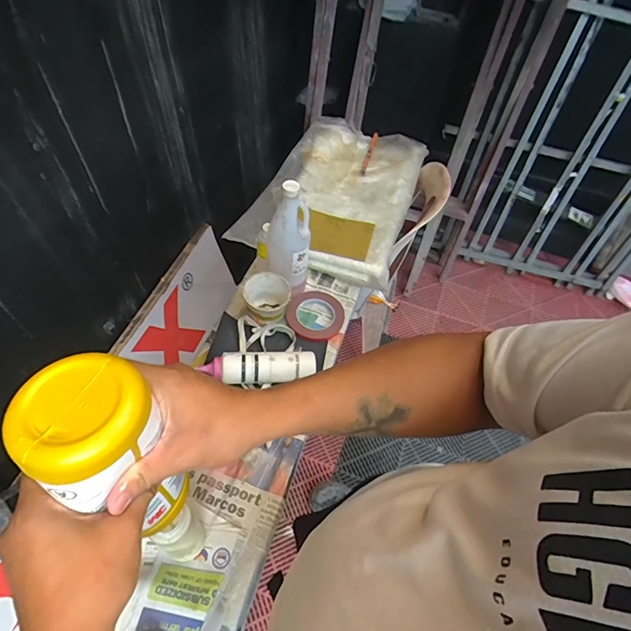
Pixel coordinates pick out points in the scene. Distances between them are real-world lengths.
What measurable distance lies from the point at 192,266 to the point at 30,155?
1.934 feet

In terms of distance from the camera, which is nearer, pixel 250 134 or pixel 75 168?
pixel 75 168

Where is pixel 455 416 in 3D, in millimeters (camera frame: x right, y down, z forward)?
(129, 93, 376)

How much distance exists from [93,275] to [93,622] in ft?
2.719

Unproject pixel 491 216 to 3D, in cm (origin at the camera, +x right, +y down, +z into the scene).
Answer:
(87.4, -49.4, 203.3)

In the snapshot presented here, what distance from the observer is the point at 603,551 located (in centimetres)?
18.4

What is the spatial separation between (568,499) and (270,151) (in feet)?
5.418

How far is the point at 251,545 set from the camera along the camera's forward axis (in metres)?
0.613

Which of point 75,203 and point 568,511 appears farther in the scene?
point 75,203

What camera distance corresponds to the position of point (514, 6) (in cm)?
150.0

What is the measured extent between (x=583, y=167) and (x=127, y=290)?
1772mm

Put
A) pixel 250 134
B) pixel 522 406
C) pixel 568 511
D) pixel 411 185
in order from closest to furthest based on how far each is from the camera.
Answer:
pixel 568 511
pixel 522 406
pixel 411 185
pixel 250 134

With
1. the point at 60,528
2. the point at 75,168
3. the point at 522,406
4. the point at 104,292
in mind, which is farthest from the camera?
the point at 104,292

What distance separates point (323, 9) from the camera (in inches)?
56.77

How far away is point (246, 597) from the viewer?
0.578m

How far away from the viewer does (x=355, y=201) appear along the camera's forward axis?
106.4 centimetres

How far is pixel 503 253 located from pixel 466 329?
46.8cm

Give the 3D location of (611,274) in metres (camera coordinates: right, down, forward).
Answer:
(1.416, -0.196, 1.956)

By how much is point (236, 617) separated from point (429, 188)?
1068 millimetres

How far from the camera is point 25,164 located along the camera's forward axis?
70.7 cm

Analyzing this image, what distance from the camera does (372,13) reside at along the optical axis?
1525 millimetres

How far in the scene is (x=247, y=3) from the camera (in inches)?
48.54

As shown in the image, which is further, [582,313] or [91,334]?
[582,313]
